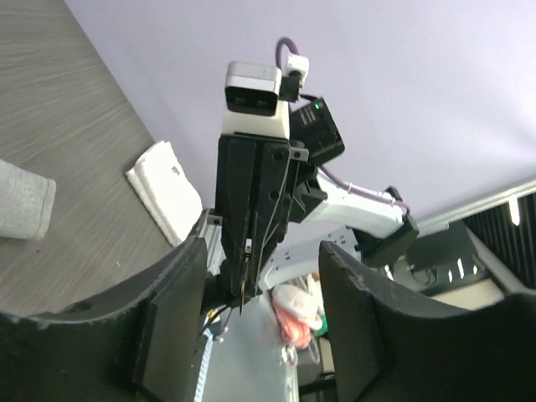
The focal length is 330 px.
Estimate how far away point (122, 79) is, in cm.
75.3
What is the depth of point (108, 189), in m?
0.549
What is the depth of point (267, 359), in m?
0.868
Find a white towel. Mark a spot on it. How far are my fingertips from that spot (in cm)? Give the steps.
Where the fingertips would meet: pixel (261, 243), depth ~ 14.9 cm
White towel: pixel (157, 176), depth ~ 65.4 cm
Forward = object depth - fingertip depth = 65.4 - 14.9 = 50.5 cm
Right of the fingertips ~ -21.9 cm
Down from the fingertips ~ -7.1 cm
Distance = sqrt(forward**2 + right**2 + down**2) = sqrt(50.5**2 + (-21.9)**2 + (-7.1)**2) = 55.5 cm
